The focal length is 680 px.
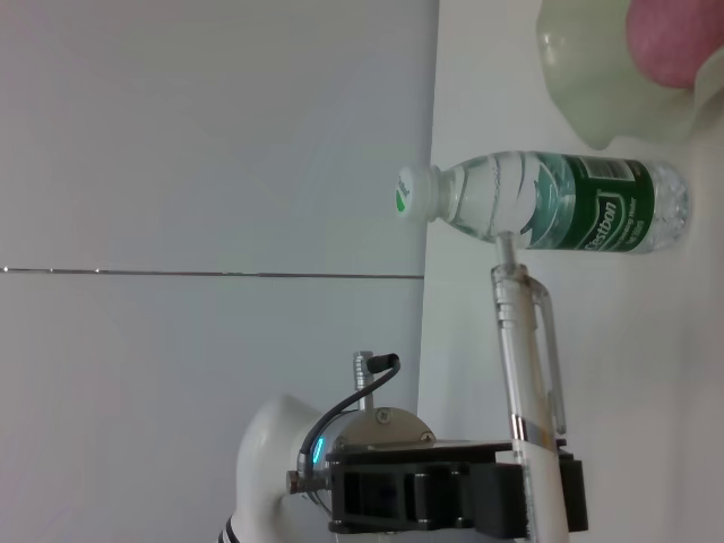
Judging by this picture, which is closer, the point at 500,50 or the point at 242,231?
the point at 500,50

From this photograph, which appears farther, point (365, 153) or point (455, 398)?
point (365, 153)

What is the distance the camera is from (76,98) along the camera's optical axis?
2.524 ft

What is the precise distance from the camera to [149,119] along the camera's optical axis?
0.792m

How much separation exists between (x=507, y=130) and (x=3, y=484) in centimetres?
67.1

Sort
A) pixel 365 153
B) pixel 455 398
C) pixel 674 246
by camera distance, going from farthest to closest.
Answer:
1. pixel 365 153
2. pixel 455 398
3. pixel 674 246

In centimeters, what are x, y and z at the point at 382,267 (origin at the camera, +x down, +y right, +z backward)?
(-0.8, 1.6, -88.1)

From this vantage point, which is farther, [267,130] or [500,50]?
[267,130]

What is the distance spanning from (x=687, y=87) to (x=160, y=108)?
58.7 cm

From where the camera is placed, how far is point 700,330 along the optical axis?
0.411 meters

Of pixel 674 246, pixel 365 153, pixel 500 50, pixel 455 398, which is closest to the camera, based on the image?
pixel 674 246

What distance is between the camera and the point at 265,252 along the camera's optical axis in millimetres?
839

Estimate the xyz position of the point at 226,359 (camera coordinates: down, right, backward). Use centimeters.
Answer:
(10.5, -17.4, -83.5)

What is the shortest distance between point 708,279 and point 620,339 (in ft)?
0.303

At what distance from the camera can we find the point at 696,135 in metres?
0.419

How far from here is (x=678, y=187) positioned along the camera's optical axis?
421mm

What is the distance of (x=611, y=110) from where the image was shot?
43.8cm

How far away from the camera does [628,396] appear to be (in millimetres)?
474

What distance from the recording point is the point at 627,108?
42.8cm

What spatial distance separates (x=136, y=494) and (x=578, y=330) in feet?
1.854

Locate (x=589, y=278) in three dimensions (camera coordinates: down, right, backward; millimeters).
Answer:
(4, 167, -523)

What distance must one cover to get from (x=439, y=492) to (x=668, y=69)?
0.850 feet

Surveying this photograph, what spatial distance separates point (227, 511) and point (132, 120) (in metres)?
0.482
